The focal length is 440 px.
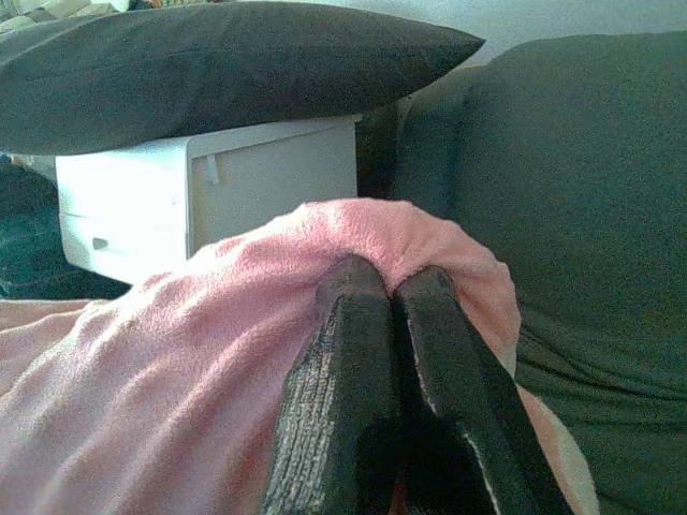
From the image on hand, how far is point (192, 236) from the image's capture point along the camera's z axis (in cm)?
53.0

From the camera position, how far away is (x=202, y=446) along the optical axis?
8.5 centimetres

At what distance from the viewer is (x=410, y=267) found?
0.318 feet

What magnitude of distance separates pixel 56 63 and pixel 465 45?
20.53 inches

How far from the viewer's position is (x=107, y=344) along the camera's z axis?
0.348 feet

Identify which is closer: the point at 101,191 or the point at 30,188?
the point at 101,191

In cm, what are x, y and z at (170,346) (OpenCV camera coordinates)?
(-4.1, 2.2, 10.2)

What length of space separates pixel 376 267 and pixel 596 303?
56.2cm

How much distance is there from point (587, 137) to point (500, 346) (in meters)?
0.553

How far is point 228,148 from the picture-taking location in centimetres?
55.5

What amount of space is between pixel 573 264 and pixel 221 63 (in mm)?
503

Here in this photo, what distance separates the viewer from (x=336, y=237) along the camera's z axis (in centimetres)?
10.5

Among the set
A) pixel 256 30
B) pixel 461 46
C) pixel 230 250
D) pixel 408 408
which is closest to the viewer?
pixel 408 408

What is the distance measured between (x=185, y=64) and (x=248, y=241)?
0.462 metres

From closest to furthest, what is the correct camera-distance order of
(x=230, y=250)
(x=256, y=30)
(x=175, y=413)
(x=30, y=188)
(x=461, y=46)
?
(x=175, y=413) → (x=230, y=250) → (x=256, y=30) → (x=461, y=46) → (x=30, y=188)

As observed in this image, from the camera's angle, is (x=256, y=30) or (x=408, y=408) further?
(x=256, y=30)

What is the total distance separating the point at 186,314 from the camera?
105 mm

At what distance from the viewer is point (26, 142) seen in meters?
0.499

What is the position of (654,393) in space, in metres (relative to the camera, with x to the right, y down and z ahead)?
(0.385, 0.174, 0.545)

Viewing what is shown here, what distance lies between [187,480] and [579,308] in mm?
596

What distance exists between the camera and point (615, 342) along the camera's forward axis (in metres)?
0.554

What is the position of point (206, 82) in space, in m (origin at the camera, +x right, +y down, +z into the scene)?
(-0.162, -0.202, 0.515)
